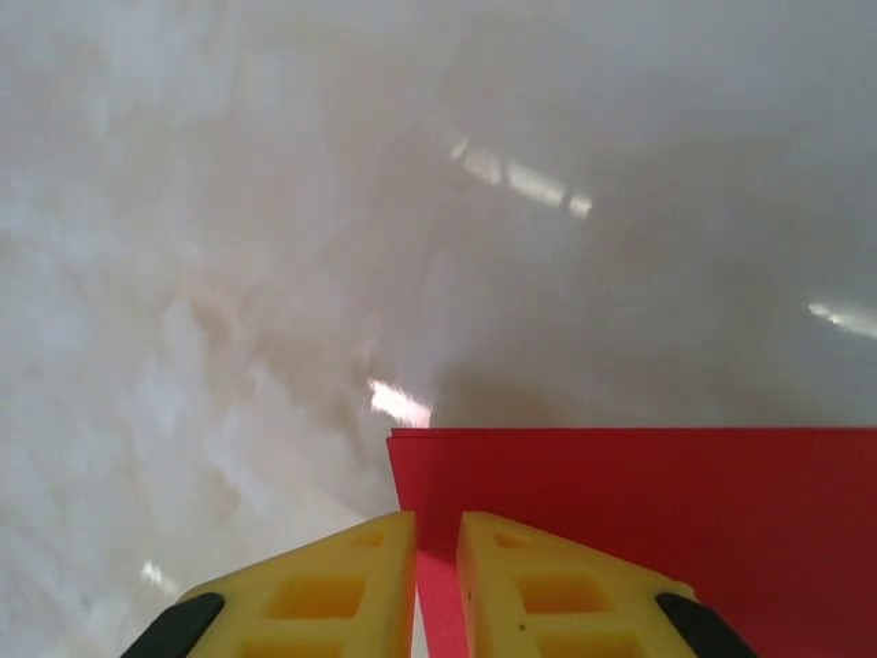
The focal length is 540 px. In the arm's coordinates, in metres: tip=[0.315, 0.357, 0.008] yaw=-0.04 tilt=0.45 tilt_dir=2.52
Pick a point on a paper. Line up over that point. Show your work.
Paper: at (658, 521)
Spot straight below the gripper: (444, 535)
Gap right in the image ≈ 0.034 m
Gap up in the image ≈ 0.010 m
Image right, in the arm's axes = (cos(yaw), sin(yaw)) = (cos(-0.04), sin(-0.04)) = (0.999, -0.040)
Image up, in the arm's axes = (-sin(yaw), cos(yaw)) = (0.040, 0.999)
Move = gap right × image right + gap up × image up = 0.034 × (0.999, -0.040) + 0.010 × (0.040, 0.999) = (0.034, 0.009) m
New position = tip + move = (0.315, 0.357) + (0.034, 0.009) = (0.349, 0.366) m
Length of the move = √(0.034² + 0.009²) = 0.035 m
Lined up before the move (within 0.02 m)? 0.035 ≥ 0.02, so no
